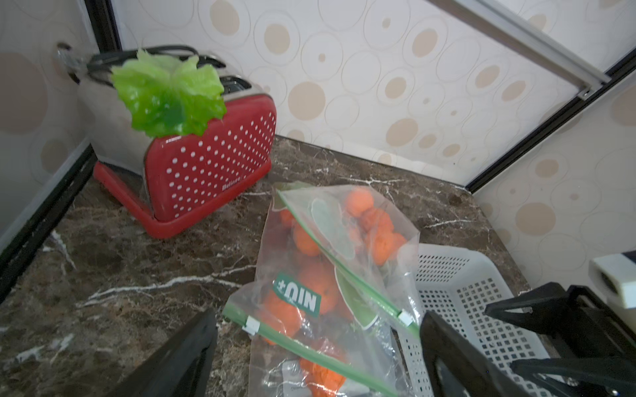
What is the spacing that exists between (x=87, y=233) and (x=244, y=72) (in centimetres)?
43.8

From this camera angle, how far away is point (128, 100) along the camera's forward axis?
0.24m

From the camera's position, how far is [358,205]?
47.2 cm

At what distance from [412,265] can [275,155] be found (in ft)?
1.31

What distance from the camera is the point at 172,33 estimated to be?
477 mm

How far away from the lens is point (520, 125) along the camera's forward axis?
74.3 cm

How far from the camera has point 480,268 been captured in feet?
1.60

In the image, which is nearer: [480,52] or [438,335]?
[438,335]

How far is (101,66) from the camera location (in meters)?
0.27

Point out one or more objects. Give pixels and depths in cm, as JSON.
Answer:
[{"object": "white slider", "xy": [252, 324], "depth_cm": 21.8}]

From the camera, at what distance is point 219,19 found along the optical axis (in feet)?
1.53

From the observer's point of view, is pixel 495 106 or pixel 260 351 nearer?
pixel 260 351

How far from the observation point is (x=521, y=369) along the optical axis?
21.9 centimetres

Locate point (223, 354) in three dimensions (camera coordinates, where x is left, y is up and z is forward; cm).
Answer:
(12.9, -20.6, 31.2)

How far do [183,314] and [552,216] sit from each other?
3.318ft

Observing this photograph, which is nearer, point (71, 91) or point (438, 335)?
point (438, 335)

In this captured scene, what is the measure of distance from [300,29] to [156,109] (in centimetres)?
38.2

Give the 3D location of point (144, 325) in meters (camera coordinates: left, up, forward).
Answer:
(0.230, -0.160, 0.299)
